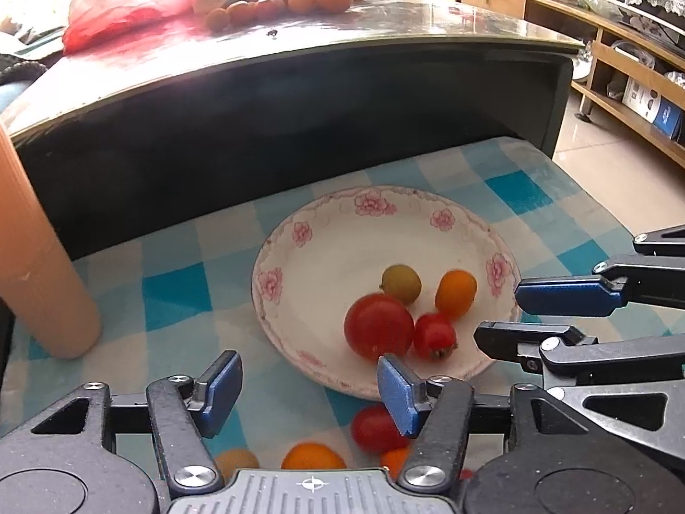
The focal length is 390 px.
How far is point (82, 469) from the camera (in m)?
0.052
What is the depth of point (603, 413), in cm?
8.3
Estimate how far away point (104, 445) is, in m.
0.066
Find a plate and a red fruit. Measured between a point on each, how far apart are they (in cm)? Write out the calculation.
Plate: at (329, 256), depth ≈ 30.2 cm
Red fruit: at (378, 327), depth ≈ 22.0 cm
Gap across the image ≈ 5.0 cm
Depth gap = 30.2 - 22.0 = 8.2 cm
Straight-line distance = sqrt(gap across the image^2 + depth gap^2) = sqrt(5.0^2 + 8.2^2) = 9.6 cm
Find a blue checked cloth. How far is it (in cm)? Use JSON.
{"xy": [169, 291], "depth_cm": 30.2}
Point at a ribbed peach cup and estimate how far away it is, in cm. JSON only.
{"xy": [62, 315], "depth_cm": 23.2}
